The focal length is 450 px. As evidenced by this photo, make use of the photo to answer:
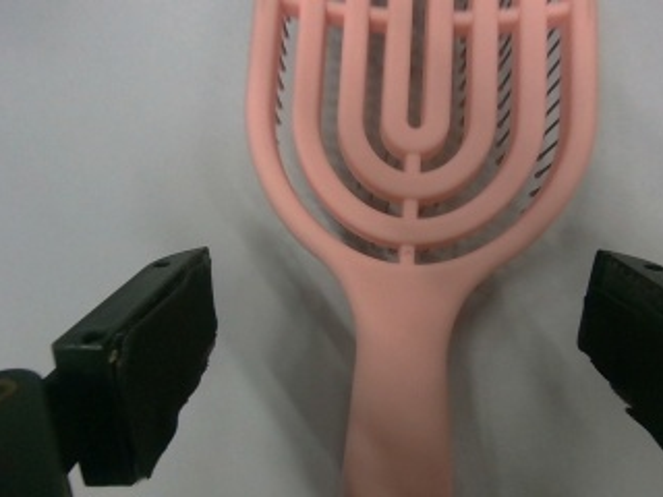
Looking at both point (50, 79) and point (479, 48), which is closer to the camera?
point (479, 48)

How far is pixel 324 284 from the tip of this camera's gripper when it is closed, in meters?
0.020

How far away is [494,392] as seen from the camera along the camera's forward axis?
0.373ft

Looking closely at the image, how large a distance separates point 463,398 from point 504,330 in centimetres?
2.1

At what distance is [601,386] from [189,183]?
12.4cm

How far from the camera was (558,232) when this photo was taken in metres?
0.118

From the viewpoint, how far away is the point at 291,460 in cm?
11.7

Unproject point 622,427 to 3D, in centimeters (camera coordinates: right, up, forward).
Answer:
(7.3, -4.5, 10.9)

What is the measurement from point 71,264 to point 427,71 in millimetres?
110

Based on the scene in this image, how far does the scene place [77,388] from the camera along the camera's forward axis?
0.203 ft

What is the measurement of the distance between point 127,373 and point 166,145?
8.7cm

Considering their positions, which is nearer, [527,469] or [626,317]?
[626,317]

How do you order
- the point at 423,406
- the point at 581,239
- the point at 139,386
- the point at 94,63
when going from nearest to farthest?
the point at 139,386
the point at 423,406
the point at 581,239
the point at 94,63

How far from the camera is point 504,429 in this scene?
112 millimetres

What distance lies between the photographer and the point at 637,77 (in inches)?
4.81

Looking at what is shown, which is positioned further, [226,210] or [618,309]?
[226,210]

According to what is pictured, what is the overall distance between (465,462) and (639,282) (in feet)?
0.210

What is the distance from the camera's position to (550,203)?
3.49 inches

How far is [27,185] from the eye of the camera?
137 mm

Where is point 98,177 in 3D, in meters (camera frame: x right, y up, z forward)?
(-0.068, 0.021, 0.135)

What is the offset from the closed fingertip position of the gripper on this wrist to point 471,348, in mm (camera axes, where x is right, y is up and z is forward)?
(23, -20, 4)

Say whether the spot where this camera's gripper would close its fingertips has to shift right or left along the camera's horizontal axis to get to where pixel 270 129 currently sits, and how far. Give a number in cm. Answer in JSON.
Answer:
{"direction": "left", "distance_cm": 2.6}

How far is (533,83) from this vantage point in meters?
0.091

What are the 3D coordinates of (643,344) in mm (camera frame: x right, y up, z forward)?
(52, -16, 73)

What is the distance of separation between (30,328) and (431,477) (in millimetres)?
115

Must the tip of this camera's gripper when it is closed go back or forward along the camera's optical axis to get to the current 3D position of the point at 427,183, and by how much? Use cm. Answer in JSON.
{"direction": "back", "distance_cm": 1.9}

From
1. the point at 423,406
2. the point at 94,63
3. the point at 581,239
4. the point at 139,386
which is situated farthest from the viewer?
the point at 94,63
